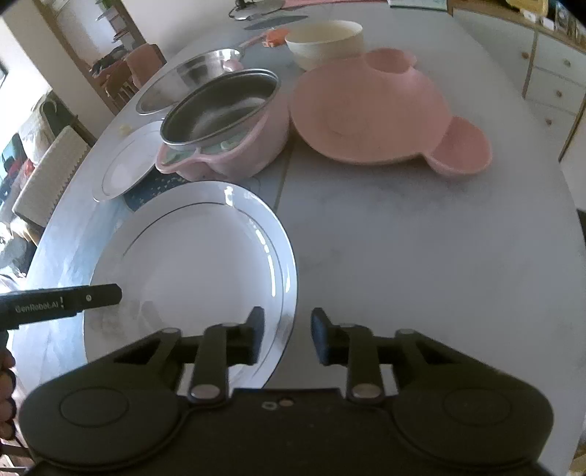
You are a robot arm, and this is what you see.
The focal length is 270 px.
Q1. From where the camera stands, is the point at 355,127 or the point at 196,282 closer? Return JSON.
A1. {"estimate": "point at 196,282"}

Q2. From where the camera stands, is the point at 395,316 or the point at 63,349 closer? Return JSON.
A2. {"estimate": "point at 395,316"}

Q3. From where the camera stands, is the point at 506,226 or the point at 63,219 closer? Return JSON.
A3. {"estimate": "point at 506,226"}

Q4. please estimate depth for the point at 401,142
Give it in inches. No need to be exact. Return JSON.
A4. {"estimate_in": 9}

